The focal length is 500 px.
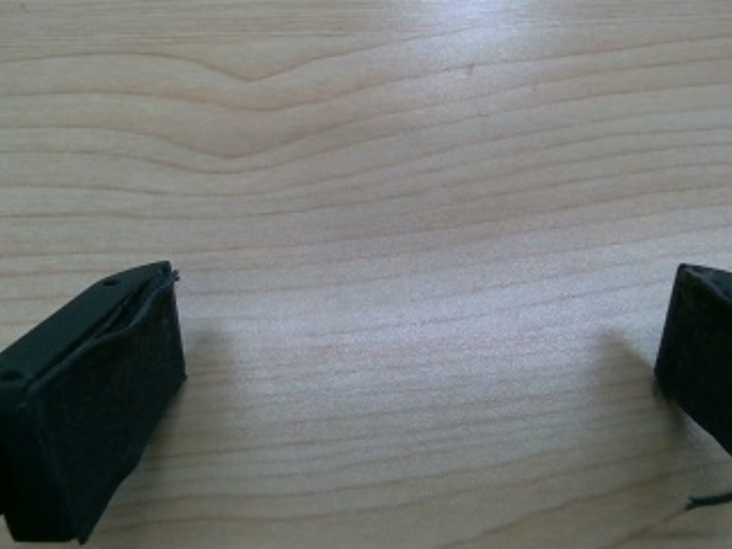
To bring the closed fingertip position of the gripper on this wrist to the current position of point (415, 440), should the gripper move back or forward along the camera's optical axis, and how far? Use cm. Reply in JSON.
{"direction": "back", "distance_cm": 1.8}

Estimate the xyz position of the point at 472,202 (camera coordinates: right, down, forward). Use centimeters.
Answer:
(2.5, -1.7, 11.4)

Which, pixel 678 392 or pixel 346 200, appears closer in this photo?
pixel 678 392

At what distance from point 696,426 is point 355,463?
6.5 centimetres

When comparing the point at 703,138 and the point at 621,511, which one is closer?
the point at 621,511

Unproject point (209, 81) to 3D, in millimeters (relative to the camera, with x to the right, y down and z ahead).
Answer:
(-41, -51, 130)

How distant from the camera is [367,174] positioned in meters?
0.118

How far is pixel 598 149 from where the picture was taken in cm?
11.9

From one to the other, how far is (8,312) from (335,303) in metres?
0.070

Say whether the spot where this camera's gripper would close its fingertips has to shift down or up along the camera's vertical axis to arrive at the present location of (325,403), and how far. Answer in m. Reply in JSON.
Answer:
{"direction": "down", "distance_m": 0.023}

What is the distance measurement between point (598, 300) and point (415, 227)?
42 mm

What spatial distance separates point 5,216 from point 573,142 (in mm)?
136

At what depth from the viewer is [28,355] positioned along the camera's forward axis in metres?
0.060

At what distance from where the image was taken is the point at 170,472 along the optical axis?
0.303 feet

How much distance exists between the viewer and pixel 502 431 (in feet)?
0.309

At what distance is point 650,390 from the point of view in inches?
3.80

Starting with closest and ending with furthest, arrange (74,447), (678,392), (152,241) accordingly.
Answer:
1. (74,447)
2. (678,392)
3. (152,241)

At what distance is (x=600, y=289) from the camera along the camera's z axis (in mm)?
105

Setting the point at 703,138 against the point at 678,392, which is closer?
the point at 678,392

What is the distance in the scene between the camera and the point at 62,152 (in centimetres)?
12.2

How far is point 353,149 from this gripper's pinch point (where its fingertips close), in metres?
0.036

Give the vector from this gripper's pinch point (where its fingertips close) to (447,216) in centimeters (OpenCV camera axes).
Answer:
(0.8, -1.5, 0.1)

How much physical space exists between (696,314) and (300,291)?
72 mm

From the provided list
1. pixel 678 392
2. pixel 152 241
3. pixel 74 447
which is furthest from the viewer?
pixel 152 241

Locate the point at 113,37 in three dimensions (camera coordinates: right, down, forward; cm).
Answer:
(-7.0, -6.6, 13.7)

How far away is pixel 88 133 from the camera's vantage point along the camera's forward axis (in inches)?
4.90

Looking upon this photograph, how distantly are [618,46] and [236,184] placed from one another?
0.108 metres
